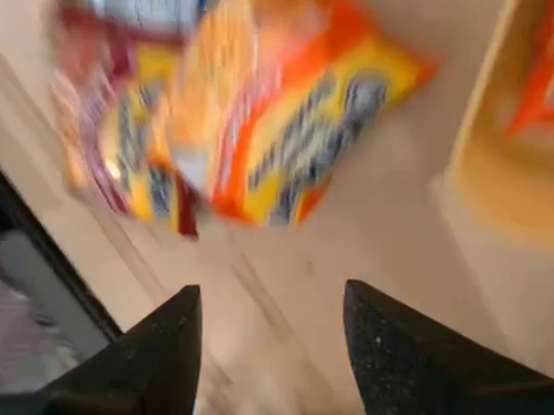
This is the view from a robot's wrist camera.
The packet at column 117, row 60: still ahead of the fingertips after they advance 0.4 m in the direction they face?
no
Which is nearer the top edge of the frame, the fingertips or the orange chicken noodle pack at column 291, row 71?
the orange chicken noodle pack at column 291, row 71
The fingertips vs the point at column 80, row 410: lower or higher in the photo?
higher
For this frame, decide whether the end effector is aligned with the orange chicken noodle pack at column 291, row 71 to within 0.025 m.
no
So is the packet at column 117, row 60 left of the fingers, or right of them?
left
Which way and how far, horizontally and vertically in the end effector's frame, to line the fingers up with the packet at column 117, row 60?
left 0.087 m, then up 0.066 m
